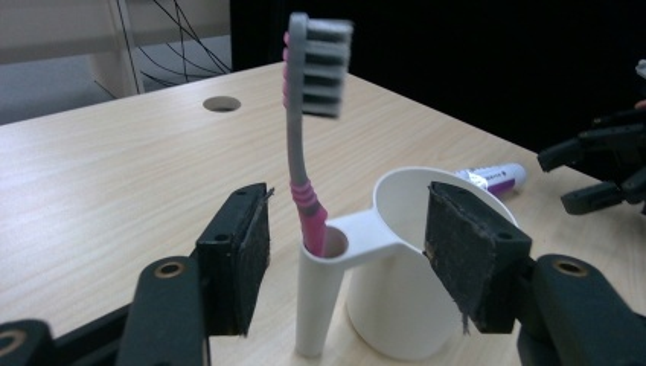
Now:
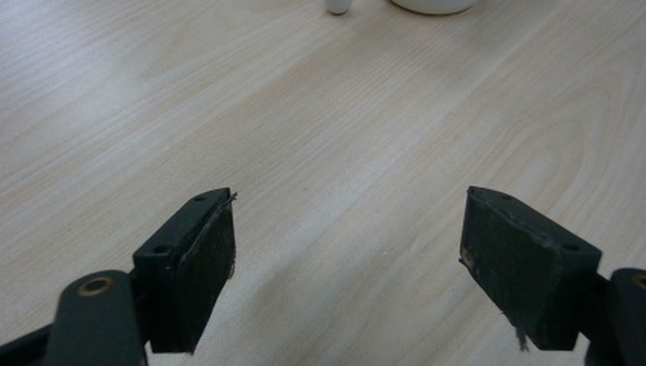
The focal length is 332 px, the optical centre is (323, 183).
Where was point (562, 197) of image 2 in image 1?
out of view
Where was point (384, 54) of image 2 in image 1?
out of view
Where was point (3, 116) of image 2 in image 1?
out of view
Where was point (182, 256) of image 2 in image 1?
on the gripper
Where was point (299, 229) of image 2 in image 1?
out of view
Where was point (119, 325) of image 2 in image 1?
on the gripper
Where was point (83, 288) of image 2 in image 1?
on the gripper
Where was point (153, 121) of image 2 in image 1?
out of view
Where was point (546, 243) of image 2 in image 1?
on the gripper
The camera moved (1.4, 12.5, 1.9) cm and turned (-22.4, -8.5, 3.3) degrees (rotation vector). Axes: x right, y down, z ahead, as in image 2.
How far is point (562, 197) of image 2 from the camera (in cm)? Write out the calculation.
Same point in image 1: out of view, so can't triangulate
Depth by eye ≈ 14.2 cm
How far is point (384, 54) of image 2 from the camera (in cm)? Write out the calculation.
Same point in image 1: out of view, so can't triangulate
Depth by eye ≈ 18.8 cm
